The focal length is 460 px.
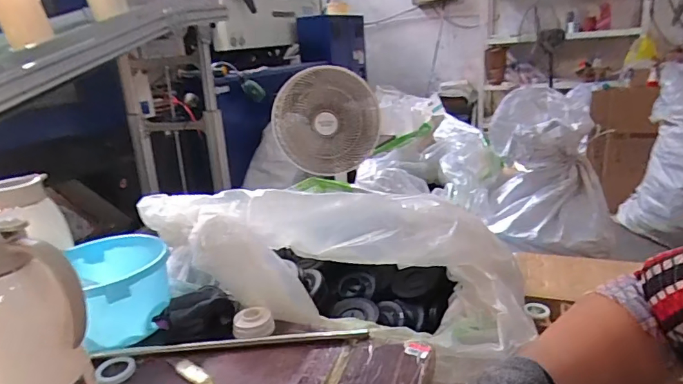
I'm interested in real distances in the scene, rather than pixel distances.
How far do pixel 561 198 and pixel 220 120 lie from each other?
156.1 centimetres

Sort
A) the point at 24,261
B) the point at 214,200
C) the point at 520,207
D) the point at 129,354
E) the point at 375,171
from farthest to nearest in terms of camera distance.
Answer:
the point at 375,171, the point at 520,207, the point at 214,200, the point at 129,354, the point at 24,261

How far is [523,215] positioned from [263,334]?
116.6 cm

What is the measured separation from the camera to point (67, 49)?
1.795 meters

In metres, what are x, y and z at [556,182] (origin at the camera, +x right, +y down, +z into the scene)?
(0.761, -0.033, 1.631)

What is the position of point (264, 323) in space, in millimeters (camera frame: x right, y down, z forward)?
(-127, 217, 758)

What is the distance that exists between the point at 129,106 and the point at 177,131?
0.269 meters

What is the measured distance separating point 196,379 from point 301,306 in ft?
0.728

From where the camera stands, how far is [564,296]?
1123 millimetres

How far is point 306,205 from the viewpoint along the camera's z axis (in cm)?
93.7

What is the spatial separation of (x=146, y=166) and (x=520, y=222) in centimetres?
197.1

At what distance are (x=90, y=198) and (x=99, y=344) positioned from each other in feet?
7.114

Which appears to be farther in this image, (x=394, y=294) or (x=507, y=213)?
(x=507, y=213)

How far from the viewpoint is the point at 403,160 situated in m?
2.117

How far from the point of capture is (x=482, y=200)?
1747 mm

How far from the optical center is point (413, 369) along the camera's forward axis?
663 millimetres

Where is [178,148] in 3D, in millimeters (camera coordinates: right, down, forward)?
(-929, -248, 2629)

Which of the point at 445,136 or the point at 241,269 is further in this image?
the point at 445,136

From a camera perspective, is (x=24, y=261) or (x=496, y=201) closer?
(x=24, y=261)

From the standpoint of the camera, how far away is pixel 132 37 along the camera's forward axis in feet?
6.841

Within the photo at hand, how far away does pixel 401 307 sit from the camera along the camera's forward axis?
3.551 feet

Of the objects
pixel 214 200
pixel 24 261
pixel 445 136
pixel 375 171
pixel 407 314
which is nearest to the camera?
pixel 24 261

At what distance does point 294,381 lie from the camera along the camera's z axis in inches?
25.77
